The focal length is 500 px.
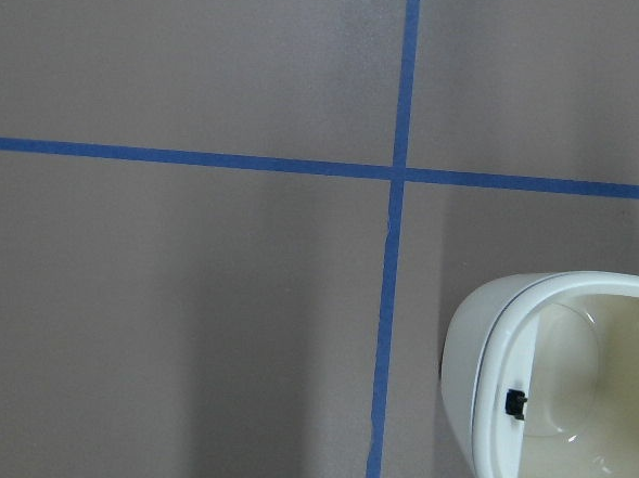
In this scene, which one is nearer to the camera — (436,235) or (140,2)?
(436,235)

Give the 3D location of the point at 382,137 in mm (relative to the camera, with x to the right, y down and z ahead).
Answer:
(47, -77, 374)

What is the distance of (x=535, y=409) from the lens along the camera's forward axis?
35.2cm

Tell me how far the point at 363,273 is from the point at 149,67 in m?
0.230

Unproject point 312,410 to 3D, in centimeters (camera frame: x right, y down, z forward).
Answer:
(-0.5, 12.6, 36.9)

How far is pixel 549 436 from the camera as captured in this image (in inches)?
13.81

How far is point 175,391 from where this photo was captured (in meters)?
0.376

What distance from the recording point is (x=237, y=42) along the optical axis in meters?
0.386

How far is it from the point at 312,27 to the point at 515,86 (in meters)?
0.159

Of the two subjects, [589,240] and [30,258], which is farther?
[30,258]

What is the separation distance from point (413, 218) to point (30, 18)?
1.118 feet

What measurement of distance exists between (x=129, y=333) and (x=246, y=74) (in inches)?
8.51

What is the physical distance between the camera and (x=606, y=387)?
34.7 cm

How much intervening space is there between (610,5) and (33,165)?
1.497 feet

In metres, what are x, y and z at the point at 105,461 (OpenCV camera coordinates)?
(-0.159, 0.166, 0.377)

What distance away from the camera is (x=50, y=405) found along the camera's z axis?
1.253 ft

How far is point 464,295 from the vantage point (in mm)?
365

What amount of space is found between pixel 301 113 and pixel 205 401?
0.228 m

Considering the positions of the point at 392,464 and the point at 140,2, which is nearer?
the point at 392,464

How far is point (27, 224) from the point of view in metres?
0.390

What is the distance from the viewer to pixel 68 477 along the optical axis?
37.9 cm
